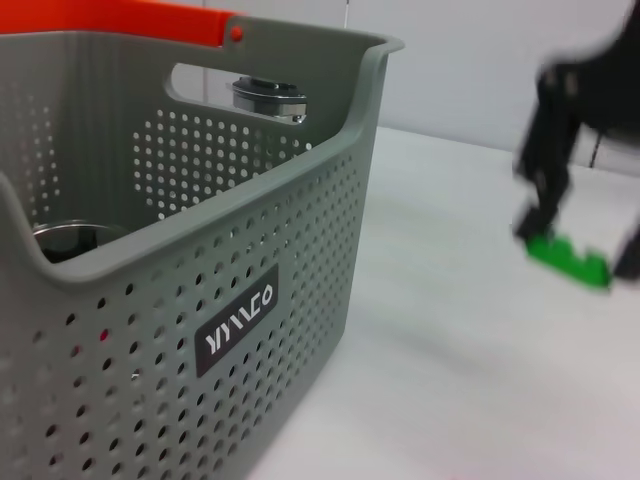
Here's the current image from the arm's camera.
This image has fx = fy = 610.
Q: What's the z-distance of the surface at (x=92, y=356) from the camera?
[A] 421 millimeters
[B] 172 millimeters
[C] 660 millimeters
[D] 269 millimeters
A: [B] 172 millimeters
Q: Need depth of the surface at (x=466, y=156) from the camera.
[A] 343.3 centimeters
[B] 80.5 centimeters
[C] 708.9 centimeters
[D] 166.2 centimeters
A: [B] 80.5 centimeters
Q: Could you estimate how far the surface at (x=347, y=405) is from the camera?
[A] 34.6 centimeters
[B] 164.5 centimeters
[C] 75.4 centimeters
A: [A] 34.6 centimeters
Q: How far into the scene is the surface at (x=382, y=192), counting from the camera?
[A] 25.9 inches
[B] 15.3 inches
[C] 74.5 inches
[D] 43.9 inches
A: [A] 25.9 inches
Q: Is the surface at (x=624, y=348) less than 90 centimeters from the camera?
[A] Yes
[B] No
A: [A] Yes
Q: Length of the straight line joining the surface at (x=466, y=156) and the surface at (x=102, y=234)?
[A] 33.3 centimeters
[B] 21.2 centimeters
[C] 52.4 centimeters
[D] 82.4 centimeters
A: [C] 52.4 centimeters
